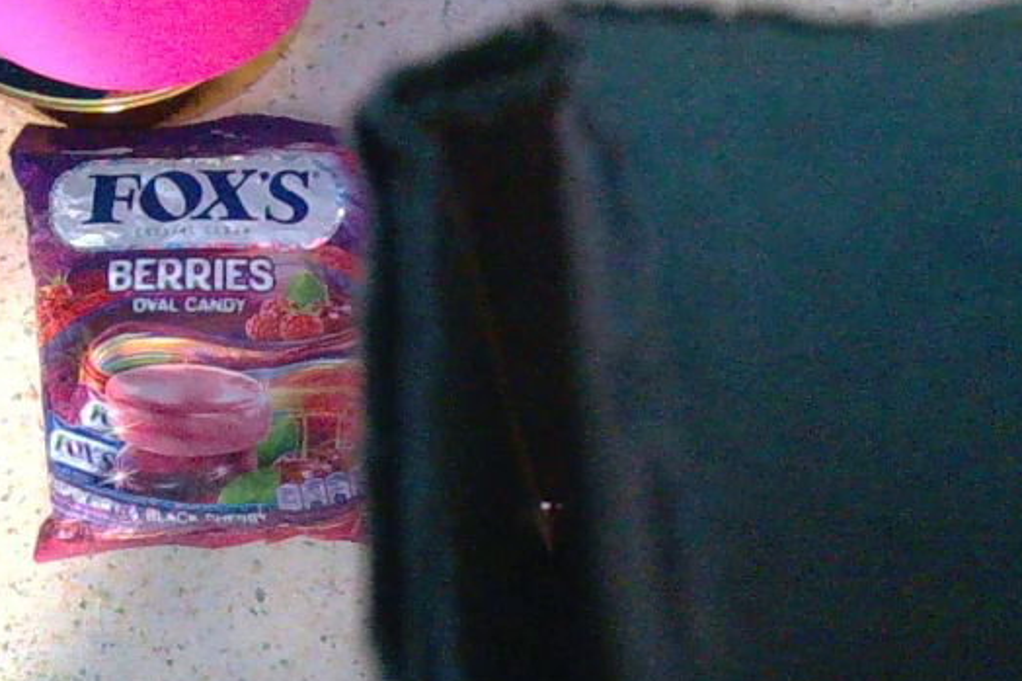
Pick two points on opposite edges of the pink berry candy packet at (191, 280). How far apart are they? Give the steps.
Actual size: about 15.4 cm
Edge pixels: (182, 125), (209, 548)
Apparent size = sqrt((209 - 182)^2 + (548 - 125)^2) = 424 px
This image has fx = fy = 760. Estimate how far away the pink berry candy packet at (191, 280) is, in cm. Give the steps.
Distance from the camera = focal length * actual size / apparent size = 760 * 15.4 / 424 = 27.6 cm
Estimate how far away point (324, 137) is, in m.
0.278
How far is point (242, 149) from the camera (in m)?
0.267
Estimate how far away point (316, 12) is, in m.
0.295
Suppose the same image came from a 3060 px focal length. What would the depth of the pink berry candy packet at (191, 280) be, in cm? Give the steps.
Distance from the camera = focal length * actual size / apparent size = 3060 * 15.4 / 424 = 111.1 cm
